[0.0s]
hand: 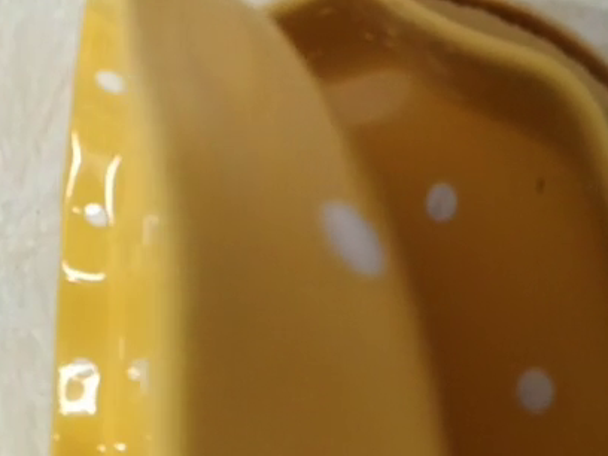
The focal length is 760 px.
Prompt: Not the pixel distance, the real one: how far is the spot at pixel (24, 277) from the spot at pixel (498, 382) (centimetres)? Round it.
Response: 27 centimetres

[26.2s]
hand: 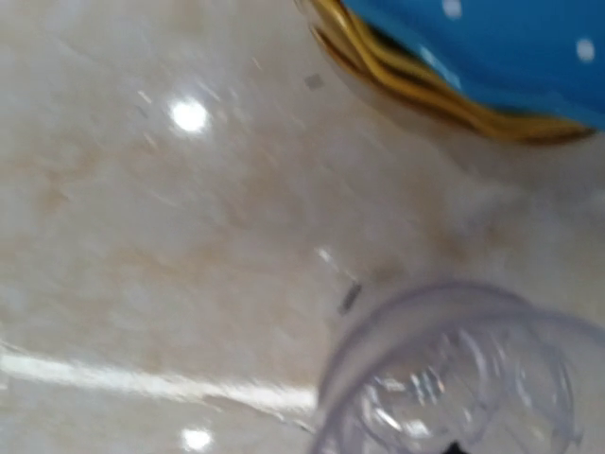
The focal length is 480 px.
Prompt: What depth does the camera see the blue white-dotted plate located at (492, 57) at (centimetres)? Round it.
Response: 15 centimetres

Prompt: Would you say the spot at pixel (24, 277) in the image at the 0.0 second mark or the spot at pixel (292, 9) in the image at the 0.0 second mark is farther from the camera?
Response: the spot at pixel (24, 277) in the image at the 0.0 second mark

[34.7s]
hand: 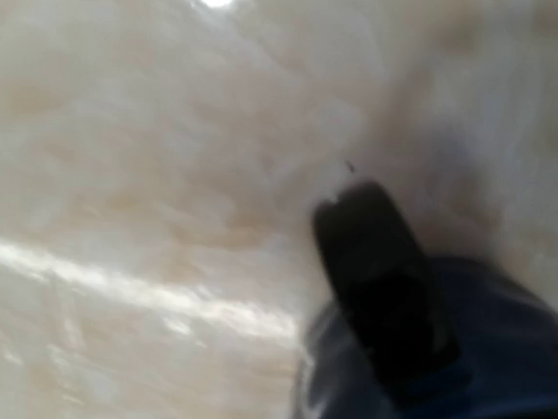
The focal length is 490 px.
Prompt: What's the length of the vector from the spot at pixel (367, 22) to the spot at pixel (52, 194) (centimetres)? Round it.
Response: 11 centimetres

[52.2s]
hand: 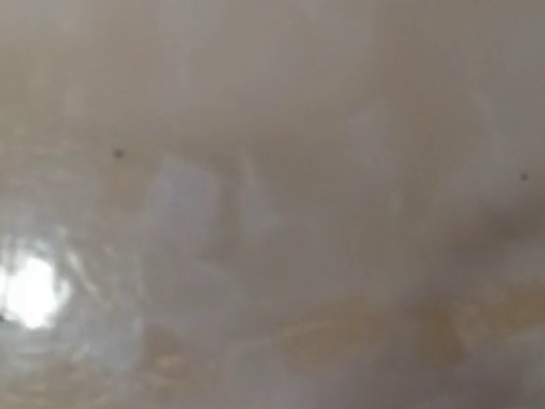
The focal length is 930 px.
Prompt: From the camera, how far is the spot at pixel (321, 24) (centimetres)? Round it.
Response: 16 centimetres

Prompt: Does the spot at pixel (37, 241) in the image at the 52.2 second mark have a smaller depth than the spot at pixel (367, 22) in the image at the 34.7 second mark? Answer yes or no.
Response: no

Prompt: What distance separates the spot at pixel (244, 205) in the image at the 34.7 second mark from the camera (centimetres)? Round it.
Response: 15 centimetres

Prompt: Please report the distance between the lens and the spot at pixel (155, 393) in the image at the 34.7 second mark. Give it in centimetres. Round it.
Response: 17 centimetres

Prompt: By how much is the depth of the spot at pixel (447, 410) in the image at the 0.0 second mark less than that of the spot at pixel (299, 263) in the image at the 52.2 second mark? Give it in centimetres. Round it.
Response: 2 centimetres

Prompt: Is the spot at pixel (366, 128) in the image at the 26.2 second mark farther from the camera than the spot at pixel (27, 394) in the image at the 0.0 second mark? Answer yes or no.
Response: no

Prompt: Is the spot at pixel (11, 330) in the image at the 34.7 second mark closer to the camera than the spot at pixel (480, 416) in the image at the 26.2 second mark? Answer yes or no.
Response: yes

